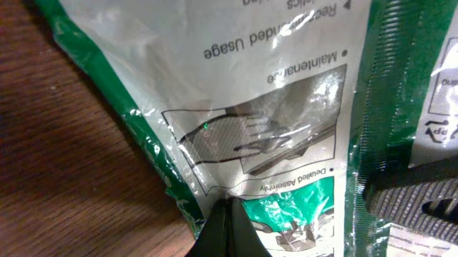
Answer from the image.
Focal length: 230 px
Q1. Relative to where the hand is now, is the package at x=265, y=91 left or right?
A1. Should be right.

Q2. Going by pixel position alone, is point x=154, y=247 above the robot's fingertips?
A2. No.

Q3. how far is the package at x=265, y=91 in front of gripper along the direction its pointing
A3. Looks like 1.2 centimetres.

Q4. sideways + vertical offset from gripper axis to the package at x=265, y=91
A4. The gripper should go 1.4 centimetres right and 4.7 centimetres up.

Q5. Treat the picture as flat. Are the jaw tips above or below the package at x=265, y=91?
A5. The jaw tips appear below the package at x=265, y=91 in the picture.

